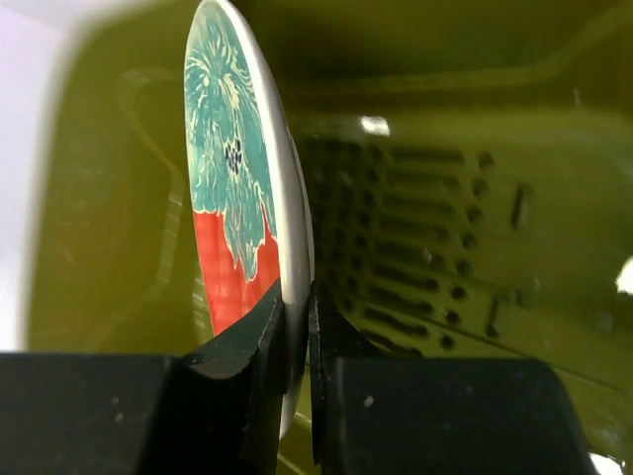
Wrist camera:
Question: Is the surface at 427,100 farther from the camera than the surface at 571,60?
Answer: yes

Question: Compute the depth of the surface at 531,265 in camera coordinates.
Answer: 0.207 m from the camera.

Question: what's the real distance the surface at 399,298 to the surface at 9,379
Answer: My estimate is 0.241 m.

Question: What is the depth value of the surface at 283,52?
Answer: Maybe 0.218 m.

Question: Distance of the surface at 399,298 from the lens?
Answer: Its depth is about 0.258 m.

